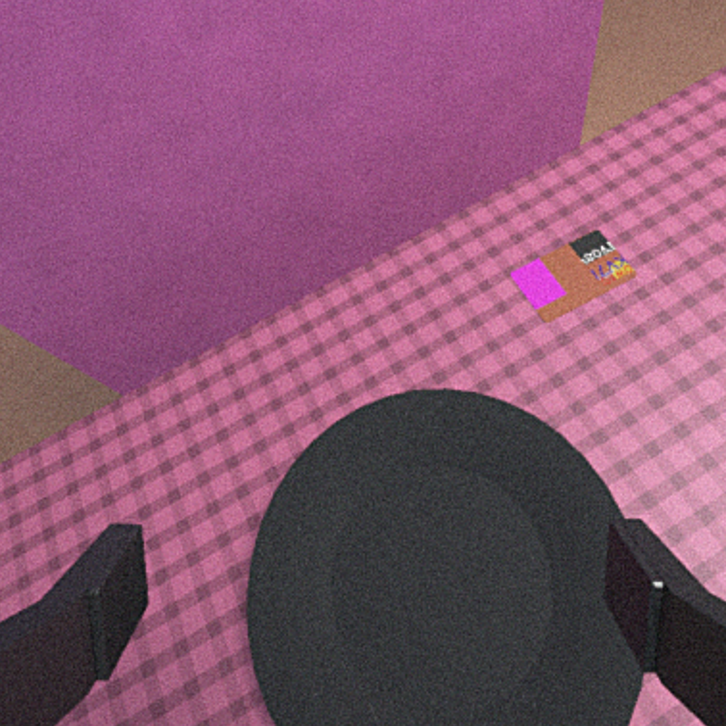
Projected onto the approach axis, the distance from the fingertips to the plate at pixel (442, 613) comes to 21.3cm.
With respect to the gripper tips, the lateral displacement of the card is 16.1cm to the right.
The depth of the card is 47.2cm.
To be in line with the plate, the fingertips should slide 4.1cm to the right.
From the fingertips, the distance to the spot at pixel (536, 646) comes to 29.5cm.
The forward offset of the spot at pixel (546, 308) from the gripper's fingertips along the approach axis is 34.0cm.
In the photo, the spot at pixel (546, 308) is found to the right of the gripper.
